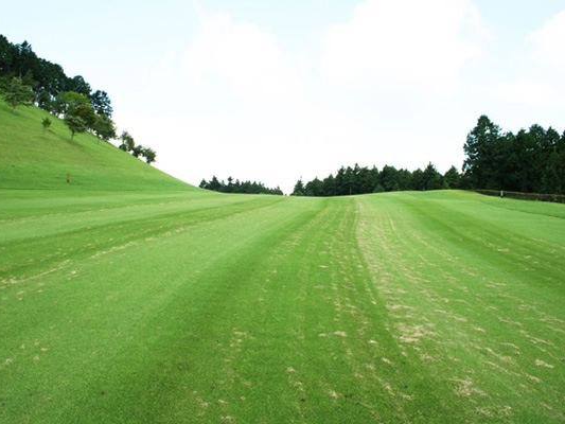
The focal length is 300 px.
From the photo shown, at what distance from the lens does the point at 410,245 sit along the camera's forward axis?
39.4 ft

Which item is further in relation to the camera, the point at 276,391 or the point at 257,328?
the point at 257,328

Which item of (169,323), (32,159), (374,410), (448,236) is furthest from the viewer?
(32,159)

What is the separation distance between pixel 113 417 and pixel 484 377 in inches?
163

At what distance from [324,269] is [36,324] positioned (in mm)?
6075

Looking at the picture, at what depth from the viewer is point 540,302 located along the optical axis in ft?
21.0

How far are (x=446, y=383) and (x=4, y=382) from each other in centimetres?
485

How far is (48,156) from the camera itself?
45.0m

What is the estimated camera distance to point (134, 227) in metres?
12.1

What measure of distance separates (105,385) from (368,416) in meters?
2.73

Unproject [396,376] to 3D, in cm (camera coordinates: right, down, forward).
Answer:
(136, 197, 361)

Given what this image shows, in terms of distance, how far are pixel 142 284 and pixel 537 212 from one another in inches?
1199

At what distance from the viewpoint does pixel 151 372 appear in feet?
11.0

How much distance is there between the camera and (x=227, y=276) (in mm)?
6985

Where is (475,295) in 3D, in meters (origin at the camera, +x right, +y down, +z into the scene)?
(4.23, 1.83, 6.69)

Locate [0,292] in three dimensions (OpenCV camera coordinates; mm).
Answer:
(-5116, 1454, 5247)

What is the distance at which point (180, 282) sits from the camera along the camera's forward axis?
20.7ft

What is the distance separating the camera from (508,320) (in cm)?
540

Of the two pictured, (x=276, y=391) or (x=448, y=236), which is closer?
(x=276, y=391)

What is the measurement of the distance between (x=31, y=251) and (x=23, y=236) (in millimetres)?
2247

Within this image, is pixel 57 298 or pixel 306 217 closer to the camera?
pixel 57 298

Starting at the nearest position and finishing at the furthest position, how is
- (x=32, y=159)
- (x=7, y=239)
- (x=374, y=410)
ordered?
(x=374, y=410) → (x=7, y=239) → (x=32, y=159)

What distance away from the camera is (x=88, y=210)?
16630mm
